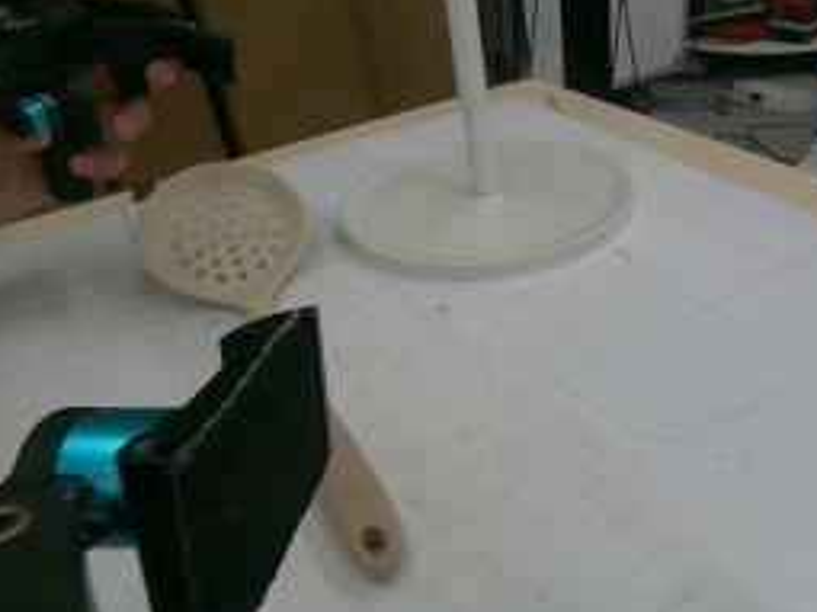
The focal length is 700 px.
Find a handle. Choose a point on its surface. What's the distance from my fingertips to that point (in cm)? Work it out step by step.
Where the fingertips would meet: at (570, 360), depth ≈ 11.2 cm
Handle: at (357, 504), depth ≈ 26.6 cm
Ahead = object depth − fingertip depth = 26.6 − 11.2 = 15.4 cm
Right of the fingertips ≈ -6.9 cm
Down from the fingertips ≈ 6.4 cm
Distance = √(ahead² + right² + down²) = √(15.4² + (-6.9)² + 6.4²) = 18.0 cm
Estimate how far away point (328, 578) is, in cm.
25.7
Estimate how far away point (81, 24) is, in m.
0.366
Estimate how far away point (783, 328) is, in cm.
35.9
